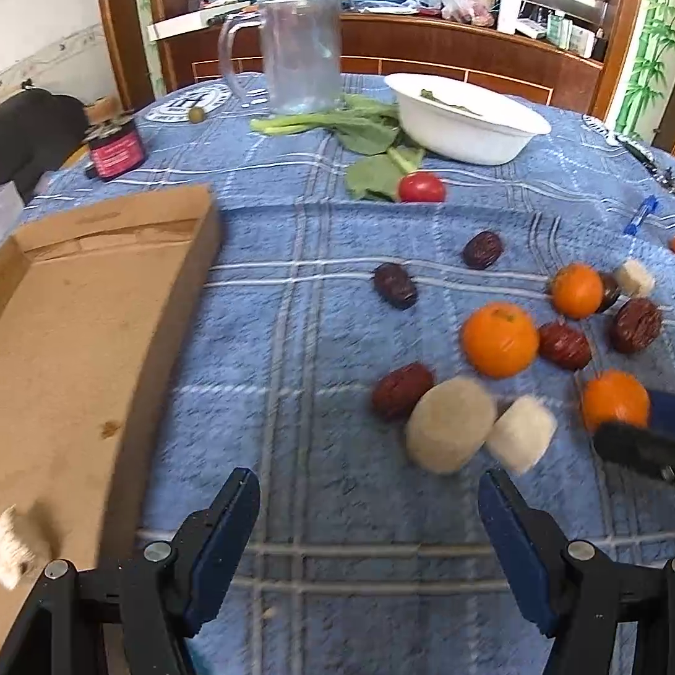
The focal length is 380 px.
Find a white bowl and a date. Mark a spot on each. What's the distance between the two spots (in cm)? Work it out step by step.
White bowl: at (464, 124), depth ≈ 23.8 cm
Date: at (401, 390), depth ≈ 15.8 cm
Gap in the image plane ≈ 20.5 cm
Depth gap = 23.8 − 15.8 = 8.0 cm
Total distance = √(gap in the image plane² + depth gap²) = √(20.5² + 8.0²) = 22.0 cm
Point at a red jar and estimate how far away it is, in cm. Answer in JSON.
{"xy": [114, 153], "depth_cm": 26.2}
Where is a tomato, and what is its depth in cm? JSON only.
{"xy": [419, 187], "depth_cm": 22.5}
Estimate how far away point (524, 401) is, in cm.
14.1
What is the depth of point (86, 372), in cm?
16.5
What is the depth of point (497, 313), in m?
0.162
